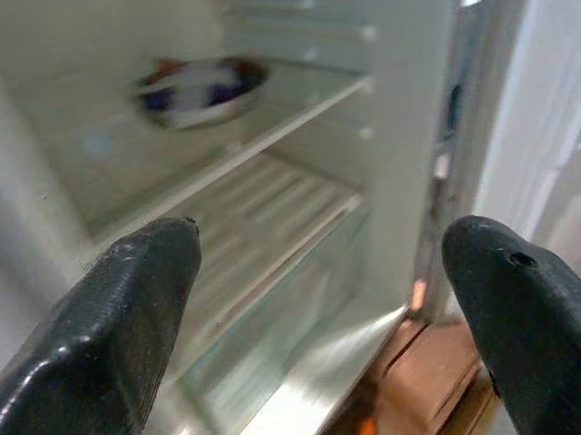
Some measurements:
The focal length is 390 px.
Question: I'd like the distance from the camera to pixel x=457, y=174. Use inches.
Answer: 19.3

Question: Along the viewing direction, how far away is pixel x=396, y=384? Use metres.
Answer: 0.666

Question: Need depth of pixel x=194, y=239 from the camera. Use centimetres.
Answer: 9.9

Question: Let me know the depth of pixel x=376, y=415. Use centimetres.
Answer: 76.5

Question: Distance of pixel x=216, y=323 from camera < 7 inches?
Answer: No

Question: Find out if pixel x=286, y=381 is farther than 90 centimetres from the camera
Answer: No

